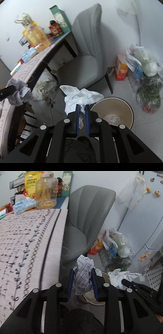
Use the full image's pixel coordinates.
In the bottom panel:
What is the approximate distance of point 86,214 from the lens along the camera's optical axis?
629 millimetres

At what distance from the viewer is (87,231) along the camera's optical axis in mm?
656

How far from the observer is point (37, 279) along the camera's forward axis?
0.125 meters

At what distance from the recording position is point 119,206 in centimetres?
75.4

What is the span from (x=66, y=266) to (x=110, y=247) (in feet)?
1.941

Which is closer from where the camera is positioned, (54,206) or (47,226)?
(47,226)

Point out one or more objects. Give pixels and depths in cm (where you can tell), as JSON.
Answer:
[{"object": "patterned pink cloth", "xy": [19, 240], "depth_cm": 17.5}, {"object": "jar", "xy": [47, 192], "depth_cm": 26.9}, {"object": "fridge", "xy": [157, 215]}, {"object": "tissue pack", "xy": [23, 205], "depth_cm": 26.7}]

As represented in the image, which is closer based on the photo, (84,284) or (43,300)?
(43,300)

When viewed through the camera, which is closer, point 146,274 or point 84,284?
point 84,284

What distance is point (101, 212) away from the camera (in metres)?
0.438

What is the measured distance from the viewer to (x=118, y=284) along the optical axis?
191 millimetres

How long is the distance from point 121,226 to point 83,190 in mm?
699

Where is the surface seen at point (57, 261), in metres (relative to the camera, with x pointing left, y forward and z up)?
(0.051, 0.160, -0.020)

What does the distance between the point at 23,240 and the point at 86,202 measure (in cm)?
61.0

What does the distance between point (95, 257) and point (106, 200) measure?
835mm

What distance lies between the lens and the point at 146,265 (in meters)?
1.044

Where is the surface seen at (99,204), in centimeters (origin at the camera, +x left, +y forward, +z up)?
(-12.8, 46.8, 34.4)

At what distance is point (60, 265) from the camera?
162mm
